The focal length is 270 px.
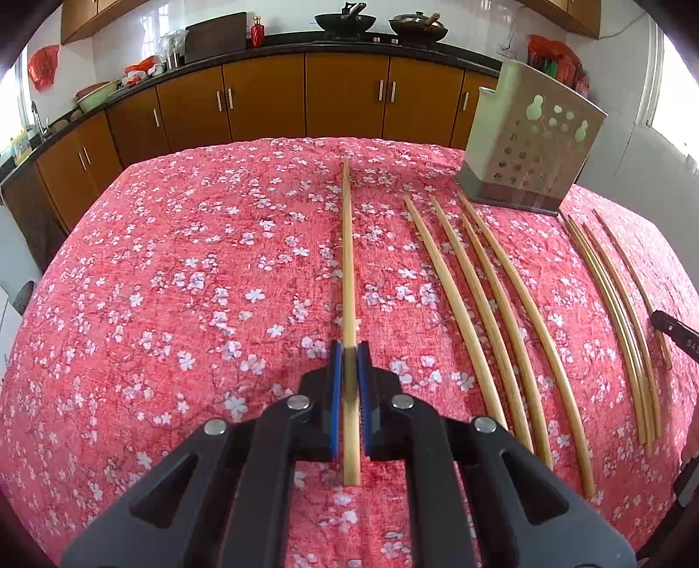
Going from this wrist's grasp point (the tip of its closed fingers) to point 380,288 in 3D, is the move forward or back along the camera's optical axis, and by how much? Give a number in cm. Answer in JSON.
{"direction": "forward", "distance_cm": 2.8}

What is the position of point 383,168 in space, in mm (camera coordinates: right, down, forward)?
(35, -119, 255)

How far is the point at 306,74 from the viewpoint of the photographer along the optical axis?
0.915m

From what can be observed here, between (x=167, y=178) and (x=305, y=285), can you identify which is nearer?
(x=305, y=285)

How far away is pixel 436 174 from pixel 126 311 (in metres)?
0.303

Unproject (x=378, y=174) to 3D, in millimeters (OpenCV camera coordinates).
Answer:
(30, -108, 247)

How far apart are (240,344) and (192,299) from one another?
0.049 m

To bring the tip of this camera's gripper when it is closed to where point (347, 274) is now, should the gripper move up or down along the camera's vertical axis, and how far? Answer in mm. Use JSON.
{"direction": "up", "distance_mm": 41}

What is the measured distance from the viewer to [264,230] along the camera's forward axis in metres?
0.187

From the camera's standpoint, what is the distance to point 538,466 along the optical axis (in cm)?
4.5

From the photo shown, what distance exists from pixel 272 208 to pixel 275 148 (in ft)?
0.413

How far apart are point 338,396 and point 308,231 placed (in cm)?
13.1

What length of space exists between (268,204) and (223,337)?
0.121 metres

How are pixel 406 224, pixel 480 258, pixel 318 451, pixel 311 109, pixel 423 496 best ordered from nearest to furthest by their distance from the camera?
pixel 423 496
pixel 318 451
pixel 480 258
pixel 406 224
pixel 311 109

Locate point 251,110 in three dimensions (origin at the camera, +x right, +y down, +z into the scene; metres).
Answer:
(-0.458, -0.827, 1.017)

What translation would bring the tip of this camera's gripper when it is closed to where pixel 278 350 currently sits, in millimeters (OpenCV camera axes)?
(-35, -2, -1)

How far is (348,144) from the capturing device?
28.7 centimetres

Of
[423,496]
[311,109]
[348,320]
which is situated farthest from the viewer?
[311,109]

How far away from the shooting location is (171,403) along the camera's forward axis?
0.105 m

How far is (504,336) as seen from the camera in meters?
0.141

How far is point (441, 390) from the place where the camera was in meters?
0.120

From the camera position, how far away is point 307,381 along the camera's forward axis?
0.299 feet

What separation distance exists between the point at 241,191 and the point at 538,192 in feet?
0.964

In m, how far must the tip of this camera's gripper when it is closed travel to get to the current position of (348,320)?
0.018

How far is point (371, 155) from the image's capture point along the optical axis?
0.896 ft

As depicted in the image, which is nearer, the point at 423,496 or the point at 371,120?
the point at 423,496

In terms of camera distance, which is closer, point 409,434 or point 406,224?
point 409,434
